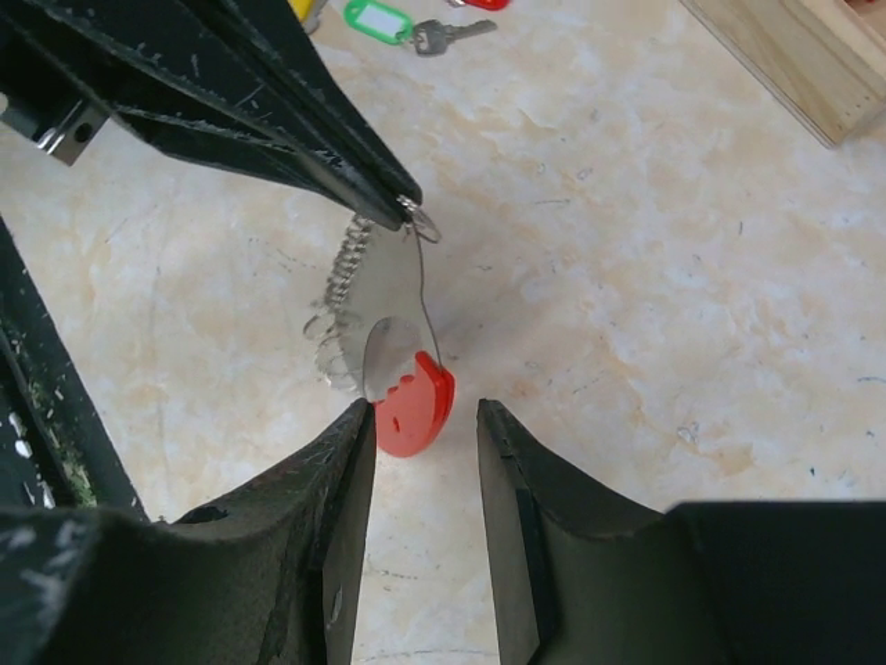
**Question:** Is the straight-line distance between the gripper's fingertips and the green-tagged key seen at 385,28 at most 26 in? Return a boolean.
**Answer:** true

**Question:** If the gripper's fingertips can travel only 5 in, is the silver key seen at 432,38 within reach? Return a boolean.
**Answer:** false

